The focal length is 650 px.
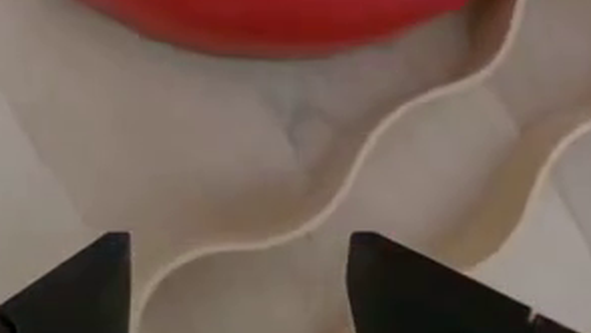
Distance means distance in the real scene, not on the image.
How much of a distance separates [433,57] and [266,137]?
4.2 centimetres

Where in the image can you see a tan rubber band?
(411, 163)

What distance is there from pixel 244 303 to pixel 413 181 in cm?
4.7

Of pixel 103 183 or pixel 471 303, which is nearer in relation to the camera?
pixel 471 303

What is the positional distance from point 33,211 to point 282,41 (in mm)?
62

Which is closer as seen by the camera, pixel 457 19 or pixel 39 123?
pixel 39 123

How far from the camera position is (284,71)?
0.473ft

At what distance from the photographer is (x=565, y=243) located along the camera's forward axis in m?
0.164

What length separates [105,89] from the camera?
0.134 metres

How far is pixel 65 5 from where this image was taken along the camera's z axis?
131mm

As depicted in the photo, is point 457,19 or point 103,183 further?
point 457,19

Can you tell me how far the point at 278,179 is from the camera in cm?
14.5

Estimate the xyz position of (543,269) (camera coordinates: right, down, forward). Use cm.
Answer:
(5.6, 2.4, 16.2)

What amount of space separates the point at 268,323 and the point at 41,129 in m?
0.065

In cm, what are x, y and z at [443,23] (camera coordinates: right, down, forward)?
(3.2, -3.2, 15.3)

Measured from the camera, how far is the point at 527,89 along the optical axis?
0.160 meters

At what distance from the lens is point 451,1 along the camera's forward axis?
131mm

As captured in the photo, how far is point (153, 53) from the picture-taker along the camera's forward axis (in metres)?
0.136
